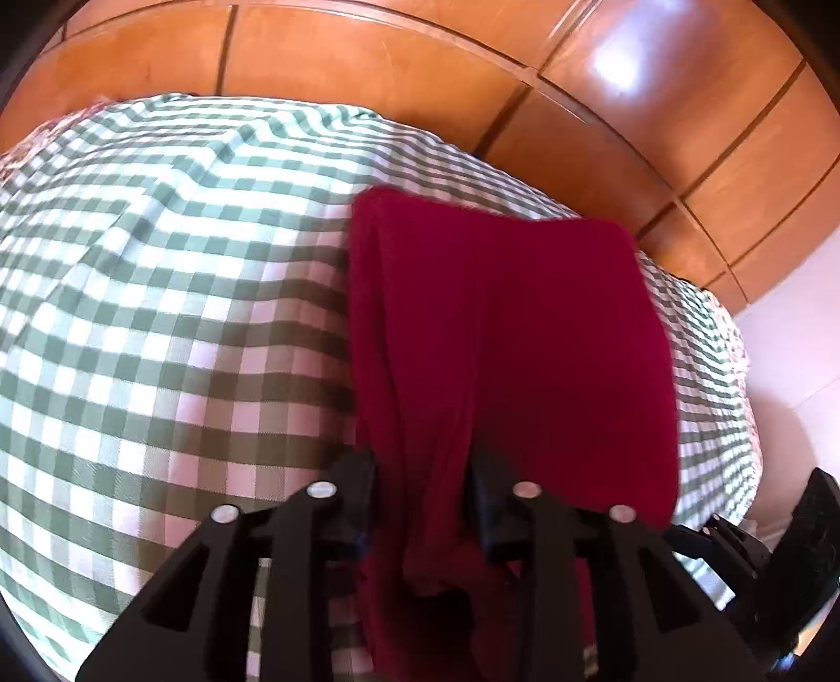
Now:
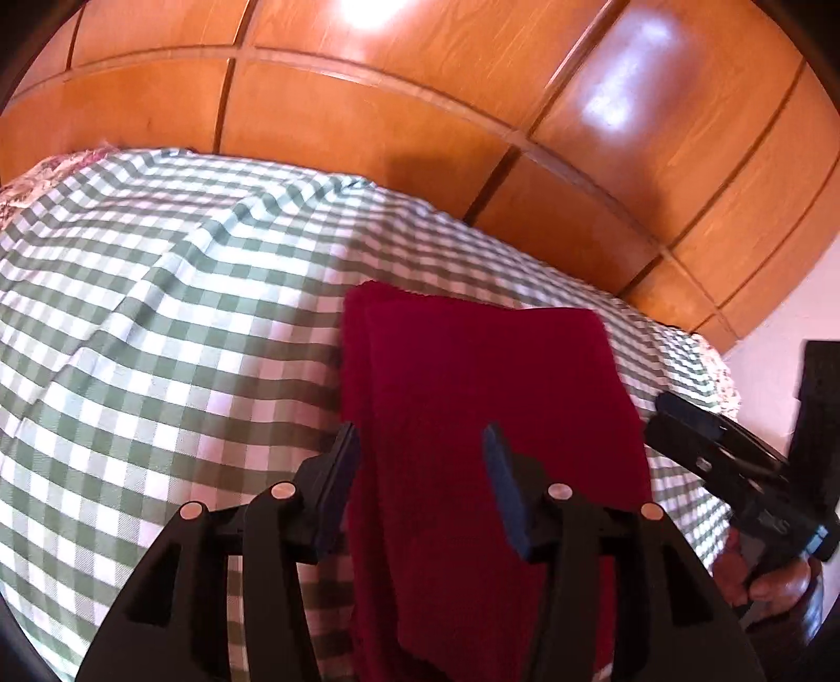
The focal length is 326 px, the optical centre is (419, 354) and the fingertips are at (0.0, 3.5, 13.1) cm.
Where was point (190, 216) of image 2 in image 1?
[193, 143]
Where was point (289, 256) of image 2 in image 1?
[295, 169]
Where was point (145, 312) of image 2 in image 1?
[143, 226]
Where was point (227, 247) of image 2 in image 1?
[230, 165]
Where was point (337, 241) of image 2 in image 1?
[345, 158]
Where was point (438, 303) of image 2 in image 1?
[455, 211]
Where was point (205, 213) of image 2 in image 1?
[208, 139]
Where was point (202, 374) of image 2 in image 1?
[200, 281]
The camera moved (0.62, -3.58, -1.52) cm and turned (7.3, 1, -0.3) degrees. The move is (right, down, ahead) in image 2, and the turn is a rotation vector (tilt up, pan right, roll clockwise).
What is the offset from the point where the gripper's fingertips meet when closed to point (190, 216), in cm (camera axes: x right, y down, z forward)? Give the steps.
In image 1: (193, 143)
Lens distortion: too large to triangulate
Depth ≈ 21.5 cm
Right of the camera ≈ -20.1 cm
Down from the camera ≈ -12.1 cm
From the fingertips = (right, down, depth) − fingertips = (-20.1, -12.1, 21.5) − (0.0, 3.5, 13.1) = (-20.1, -15.6, 8.4) cm
Between the fingers? no
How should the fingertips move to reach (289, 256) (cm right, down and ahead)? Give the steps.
In image 1: (295, 169)
Lens distortion: too large to triangulate
Depth ≈ 23.9 cm
Right of the camera ≈ -10.5 cm
Down from the camera ≈ -7.9 cm
From the fingertips = (right, down, depth) − fingertips = (-10.5, -7.9, 23.9) − (0.0, 3.5, 13.1) = (-10.5, -11.4, 10.8) cm
Between the fingers? no
